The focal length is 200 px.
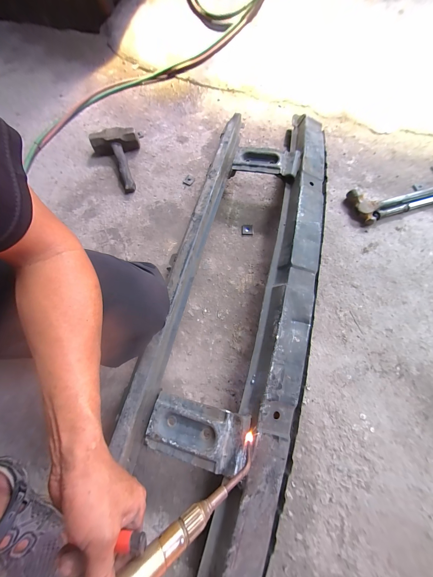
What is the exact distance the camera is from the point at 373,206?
60.9 cm

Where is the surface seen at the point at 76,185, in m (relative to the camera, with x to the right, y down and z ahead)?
(-0.484, -0.356, 0.698)

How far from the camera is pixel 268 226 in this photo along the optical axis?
0.63 metres

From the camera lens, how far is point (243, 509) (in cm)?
32.8

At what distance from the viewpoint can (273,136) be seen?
76.4 cm

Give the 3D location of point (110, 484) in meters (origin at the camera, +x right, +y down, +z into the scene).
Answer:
(-0.106, 0.195, 0.201)

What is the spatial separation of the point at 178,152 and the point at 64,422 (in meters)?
0.83

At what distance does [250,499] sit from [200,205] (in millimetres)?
625

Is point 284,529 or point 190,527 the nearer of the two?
point 190,527

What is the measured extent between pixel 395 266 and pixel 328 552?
670mm

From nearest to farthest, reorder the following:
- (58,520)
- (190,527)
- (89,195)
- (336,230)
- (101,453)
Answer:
1. (101,453)
2. (190,527)
3. (58,520)
4. (336,230)
5. (89,195)

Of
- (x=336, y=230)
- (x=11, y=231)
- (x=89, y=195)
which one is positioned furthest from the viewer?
(x=89, y=195)

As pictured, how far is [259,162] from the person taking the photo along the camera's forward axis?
1.941 ft

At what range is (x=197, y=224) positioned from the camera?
0.53 metres

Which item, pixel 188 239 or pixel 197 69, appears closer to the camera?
pixel 188 239

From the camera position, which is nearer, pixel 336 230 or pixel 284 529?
pixel 284 529

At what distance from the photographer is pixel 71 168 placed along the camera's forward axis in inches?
28.29

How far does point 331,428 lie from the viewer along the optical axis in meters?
0.46

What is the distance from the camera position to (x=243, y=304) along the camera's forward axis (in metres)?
0.56

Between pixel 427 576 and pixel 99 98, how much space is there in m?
1.63

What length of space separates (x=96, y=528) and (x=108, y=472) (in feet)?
0.12

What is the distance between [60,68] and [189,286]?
1.28 m

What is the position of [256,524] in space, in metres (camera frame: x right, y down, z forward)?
(0.065, 0.384, 0.328)
